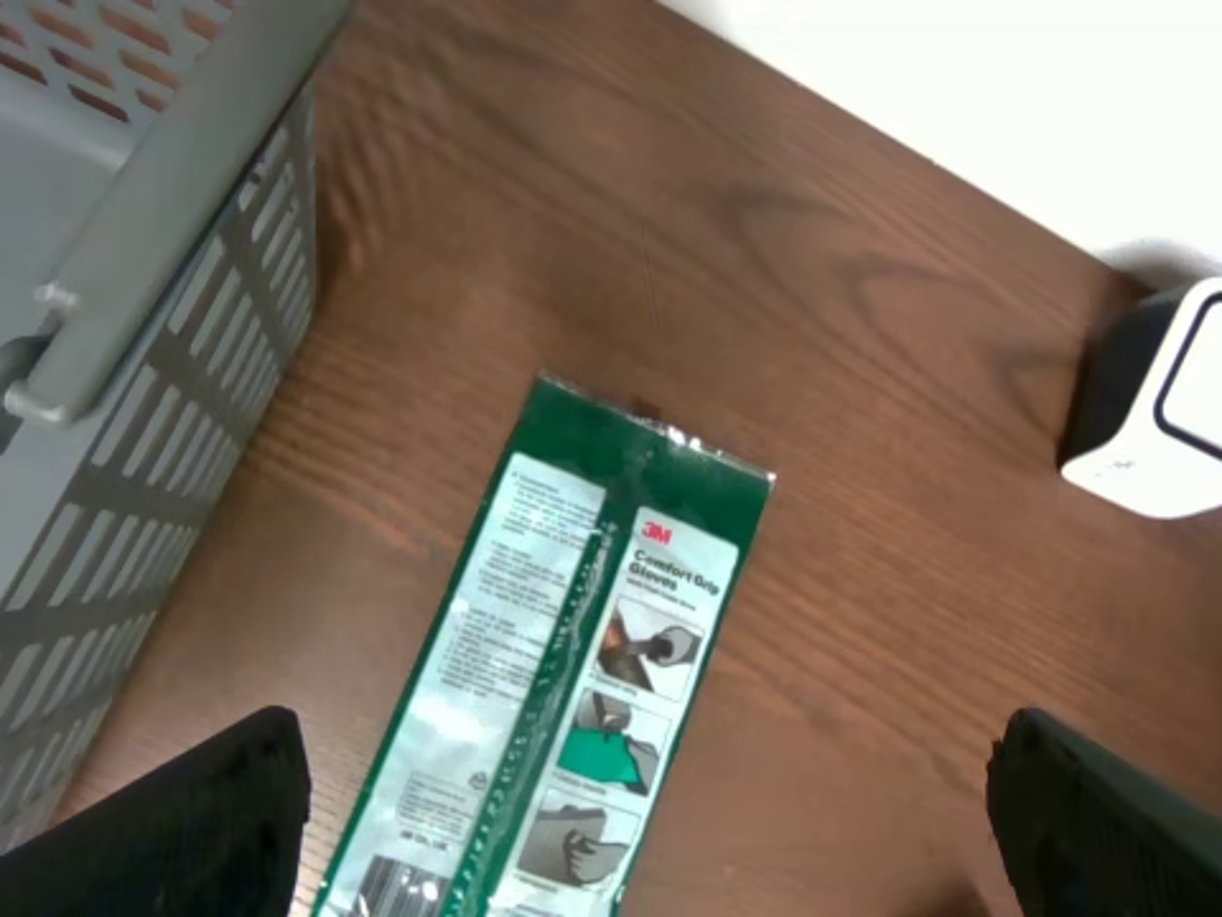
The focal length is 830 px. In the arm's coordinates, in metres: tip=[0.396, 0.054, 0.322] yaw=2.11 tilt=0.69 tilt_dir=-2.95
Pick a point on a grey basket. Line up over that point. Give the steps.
Grey basket: at (6, 582)
Going straight down, the gripper lands at: (463, 649)
Offset right in the picture: about -0.102 m
Offset up in the picture: about 0.020 m
Picture right, in the arm's axes = (cos(yaw), sin(yaw)) = (cos(2.11), sin(2.11)) = (-0.513, 0.858)
Picture up, in the arm's axes = (-sin(yaw), cos(yaw)) = (-0.858, -0.513)
Move = offset right * picture right + offset up * picture up = -0.102 * (-0.513, 0.858) + 0.020 * (-0.858, -0.513) = (0.035, -0.098) m
Goal = tip + move = (0.396, 0.054) + (0.035, -0.098) = (0.431, -0.044) m
Distance to move = sqrt(0.035^2 + (-0.098)^2) = 0.104 m
Already lined up (within 0.02 m)? 0.104 >= 0.02, so no
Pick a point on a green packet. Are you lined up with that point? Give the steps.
Green packet: at (530, 742)
Going straight down, the gripper lands at: (463, 649)
Offset right in the picture: about 0.033 m
Offset up in the picture: about -0.043 m
Picture right, in the arm's axes = (cos(yaw), sin(yaw)) = (cos(2.11), sin(2.11)) = (-0.513, 0.858)
Picture up, in the arm's axes = (-sin(yaw), cos(yaw)) = (-0.858, -0.513)
Move = offset right * picture right + offset up * picture up = 0.033 * (-0.513, 0.858) + (-0.043) * (-0.858, -0.513) = (0.020, 0.050) m
Goal = tip + move = (0.396, 0.054) + (0.020, 0.050) = (0.416, 0.104) m
Distance to move = sqrt(0.020^2 + 0.050^2) = 0.054 m
Lined up (within 0.02 m)? 0.054 >= 0.02, so no
